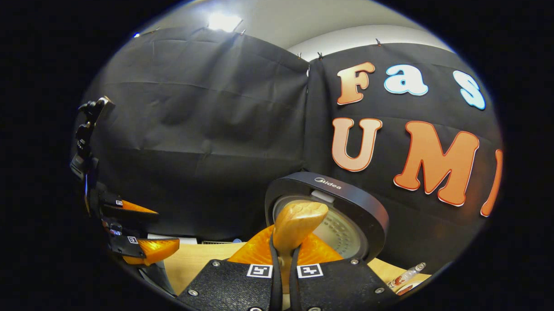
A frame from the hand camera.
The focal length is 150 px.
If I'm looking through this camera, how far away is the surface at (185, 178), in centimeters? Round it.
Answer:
71
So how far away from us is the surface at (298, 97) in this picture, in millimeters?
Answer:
1037
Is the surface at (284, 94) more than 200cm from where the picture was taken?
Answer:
Nope
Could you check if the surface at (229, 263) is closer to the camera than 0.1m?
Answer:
Yep
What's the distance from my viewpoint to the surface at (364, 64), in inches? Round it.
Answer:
23
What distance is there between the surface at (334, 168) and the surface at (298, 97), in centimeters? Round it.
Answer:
67
